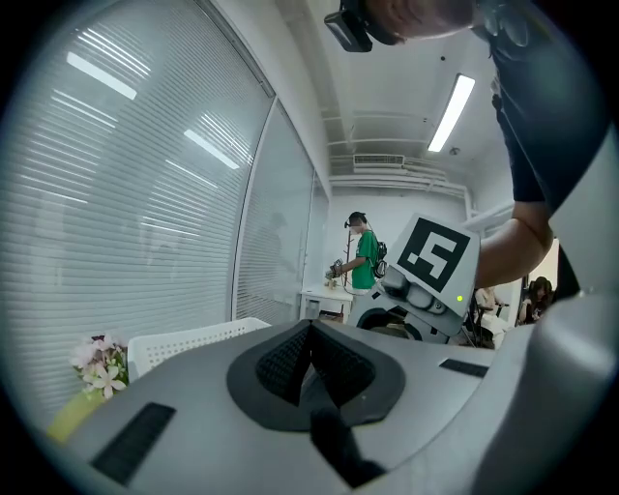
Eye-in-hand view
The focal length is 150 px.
Range to the spot at pixel (205, 137), in metres?
0.48
Distance of the spot at pixel (294, 265) relative to the basket at (192, 341), in metres?
1.23
I need to know: is the basket at (192, 341) over 0.2 m from the camera? (yes/no)
Yes.
closest to cam between the spot at pixel (420, 136) and the spot at pixel (378, 199)?
spot at pixel (420, 136)
